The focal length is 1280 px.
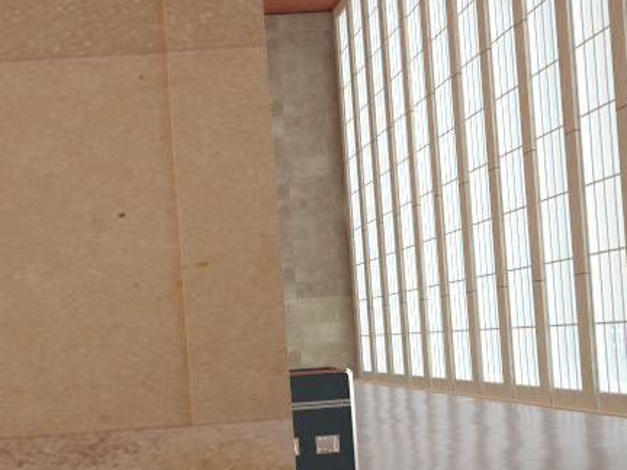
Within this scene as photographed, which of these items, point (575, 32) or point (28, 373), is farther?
point (575, 32)

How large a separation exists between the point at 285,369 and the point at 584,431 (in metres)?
15.3

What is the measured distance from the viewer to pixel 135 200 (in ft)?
23.2

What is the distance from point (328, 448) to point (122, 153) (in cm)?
695

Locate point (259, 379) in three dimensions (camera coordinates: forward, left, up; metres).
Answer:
(7.05, 0.30, -0.80)

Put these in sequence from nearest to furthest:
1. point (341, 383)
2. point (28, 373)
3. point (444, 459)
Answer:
point (28, 373)
point (341, 383)
point (444, 459)

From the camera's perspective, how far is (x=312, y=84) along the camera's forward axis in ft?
205

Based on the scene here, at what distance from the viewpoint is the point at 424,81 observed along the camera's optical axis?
4697 centimetres

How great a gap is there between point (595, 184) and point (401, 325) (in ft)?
69.9

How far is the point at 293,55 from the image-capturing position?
6260 cm

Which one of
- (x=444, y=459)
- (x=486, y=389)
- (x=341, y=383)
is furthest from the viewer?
(x=486, y=389)

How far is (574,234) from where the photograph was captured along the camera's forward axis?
32.6 metres

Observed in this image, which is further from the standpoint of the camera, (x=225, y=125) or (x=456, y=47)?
(x=456, y=47)

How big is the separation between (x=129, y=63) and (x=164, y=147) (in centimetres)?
50

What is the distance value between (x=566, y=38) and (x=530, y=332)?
8.62m

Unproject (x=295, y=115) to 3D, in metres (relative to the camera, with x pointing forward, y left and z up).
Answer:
(62.36, 0.91, 5.70)

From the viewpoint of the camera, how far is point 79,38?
23.3ft

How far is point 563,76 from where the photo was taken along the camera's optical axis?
108 feet

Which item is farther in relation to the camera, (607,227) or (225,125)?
(607,227)

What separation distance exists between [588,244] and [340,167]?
3110cm

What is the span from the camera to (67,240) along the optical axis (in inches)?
275

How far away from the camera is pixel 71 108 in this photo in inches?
278

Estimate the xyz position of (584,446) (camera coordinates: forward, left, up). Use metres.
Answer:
(19.04, -3.95, -3.10)
